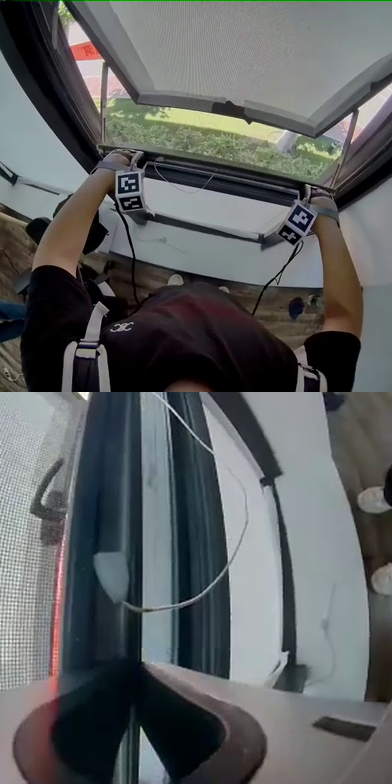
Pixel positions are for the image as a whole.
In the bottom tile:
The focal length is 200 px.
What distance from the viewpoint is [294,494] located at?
3.051 ft

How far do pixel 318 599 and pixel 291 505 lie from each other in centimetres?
43.8

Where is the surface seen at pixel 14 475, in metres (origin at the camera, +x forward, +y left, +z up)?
(0.248, 0.337, 0.216)

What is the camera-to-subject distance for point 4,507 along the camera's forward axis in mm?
239

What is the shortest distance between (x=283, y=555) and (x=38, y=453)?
100.5cm

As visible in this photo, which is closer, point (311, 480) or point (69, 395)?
point (69, 395)

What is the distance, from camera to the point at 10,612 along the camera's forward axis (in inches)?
10.33

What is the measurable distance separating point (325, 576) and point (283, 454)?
567 mm

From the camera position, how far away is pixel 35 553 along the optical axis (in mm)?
312

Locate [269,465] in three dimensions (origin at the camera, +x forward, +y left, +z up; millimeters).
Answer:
(884, -374, 562)

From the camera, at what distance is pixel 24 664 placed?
0.942 feet

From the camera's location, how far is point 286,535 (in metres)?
0.947

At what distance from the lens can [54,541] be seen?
33.3 centimetres

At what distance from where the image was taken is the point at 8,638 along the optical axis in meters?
0.258

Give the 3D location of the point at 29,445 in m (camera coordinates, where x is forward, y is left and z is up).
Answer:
(0.268, 0.337, 0.305)

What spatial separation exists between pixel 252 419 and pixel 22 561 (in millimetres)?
854

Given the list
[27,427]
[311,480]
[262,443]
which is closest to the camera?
[27,427]

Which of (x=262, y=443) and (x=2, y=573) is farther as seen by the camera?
(x=262, y=443)

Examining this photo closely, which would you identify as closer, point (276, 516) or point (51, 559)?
point (51, 559)

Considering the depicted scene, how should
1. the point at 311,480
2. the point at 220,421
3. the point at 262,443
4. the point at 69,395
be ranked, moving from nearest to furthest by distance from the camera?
the point at 69,395, the point at 220,421, the point at 262,443, the point at 311,480

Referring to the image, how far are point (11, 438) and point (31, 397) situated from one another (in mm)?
147

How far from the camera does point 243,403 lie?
1.774ft

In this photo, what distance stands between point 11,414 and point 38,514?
0.797 feet
